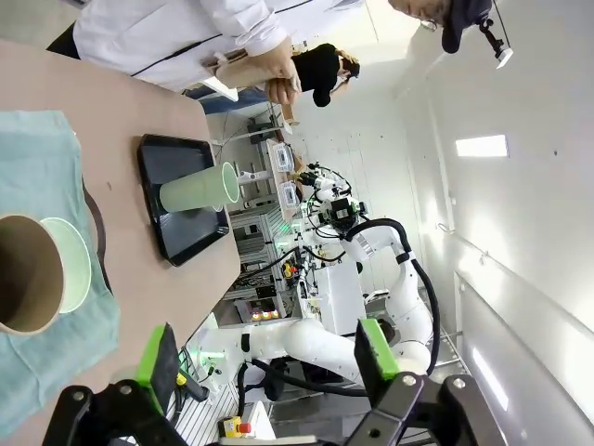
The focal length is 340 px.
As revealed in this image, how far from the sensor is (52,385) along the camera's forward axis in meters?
0.319

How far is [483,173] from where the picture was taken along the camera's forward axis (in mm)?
2725

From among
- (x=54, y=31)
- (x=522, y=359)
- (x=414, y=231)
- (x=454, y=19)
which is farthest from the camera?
(x=414, y=231)

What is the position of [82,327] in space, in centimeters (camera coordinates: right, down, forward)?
(-28.5, 13.3, 38.8)

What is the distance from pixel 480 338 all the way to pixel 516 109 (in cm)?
237.3

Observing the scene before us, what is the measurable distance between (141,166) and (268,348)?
25.23 inches

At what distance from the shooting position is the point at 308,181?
100.95 inches

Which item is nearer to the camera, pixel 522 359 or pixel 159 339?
pixel 159 339

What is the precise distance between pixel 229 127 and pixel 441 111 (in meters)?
2.486

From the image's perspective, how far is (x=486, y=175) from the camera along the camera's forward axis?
8.772 ft

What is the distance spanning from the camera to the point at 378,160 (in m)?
4.680

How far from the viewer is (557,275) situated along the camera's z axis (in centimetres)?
176.9

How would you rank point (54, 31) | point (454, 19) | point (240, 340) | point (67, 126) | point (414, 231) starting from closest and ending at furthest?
point (67, 126), point (454, 19), point (240, 340), point (54, 31), point (414, 231)

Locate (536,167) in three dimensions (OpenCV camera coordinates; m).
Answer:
(1.725, -0.437, 1.883)

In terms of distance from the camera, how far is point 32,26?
1.090 m

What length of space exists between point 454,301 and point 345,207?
142.50 inches

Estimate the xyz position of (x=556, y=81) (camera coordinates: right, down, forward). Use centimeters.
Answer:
(164.0, -91.7, 145.5)

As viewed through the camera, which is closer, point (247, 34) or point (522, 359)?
point (247, 34)

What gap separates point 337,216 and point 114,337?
0.685 metres

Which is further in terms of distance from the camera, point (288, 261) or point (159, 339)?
point (288, 261)

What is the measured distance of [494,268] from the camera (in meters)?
2.743

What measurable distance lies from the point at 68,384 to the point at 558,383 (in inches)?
108.17

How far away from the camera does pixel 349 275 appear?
2518 millimetres
